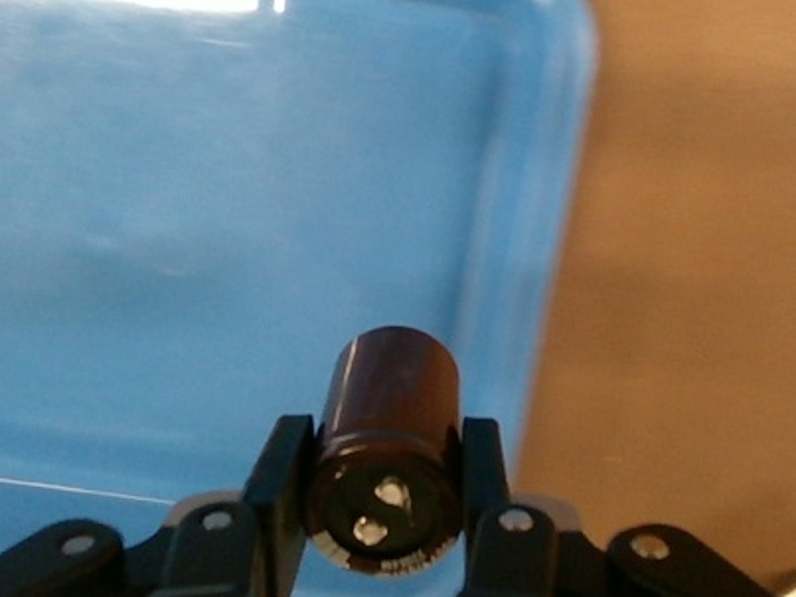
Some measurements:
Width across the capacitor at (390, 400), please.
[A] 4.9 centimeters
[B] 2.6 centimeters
[B] 2.6 centimeters
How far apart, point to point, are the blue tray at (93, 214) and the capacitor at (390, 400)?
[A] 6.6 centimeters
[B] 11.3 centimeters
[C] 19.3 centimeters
[C] 19.3 centimeters
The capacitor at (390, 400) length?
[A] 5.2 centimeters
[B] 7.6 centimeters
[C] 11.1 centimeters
[A] 5.2 centimeters
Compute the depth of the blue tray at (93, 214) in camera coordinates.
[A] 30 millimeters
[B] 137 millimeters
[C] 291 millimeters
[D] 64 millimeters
[C] 291 millimeters
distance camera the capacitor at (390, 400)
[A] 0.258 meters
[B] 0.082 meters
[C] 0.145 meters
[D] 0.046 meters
[C] 0.145 meters
